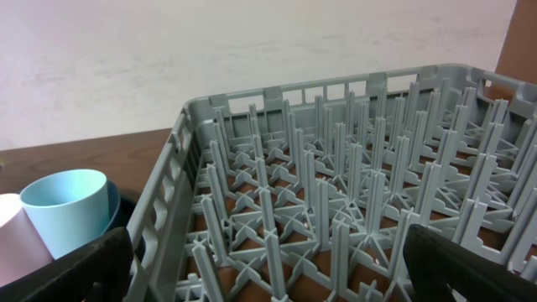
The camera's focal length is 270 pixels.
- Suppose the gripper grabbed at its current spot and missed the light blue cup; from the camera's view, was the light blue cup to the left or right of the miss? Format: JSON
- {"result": "left"}
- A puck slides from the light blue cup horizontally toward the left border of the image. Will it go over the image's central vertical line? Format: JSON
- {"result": "no"}
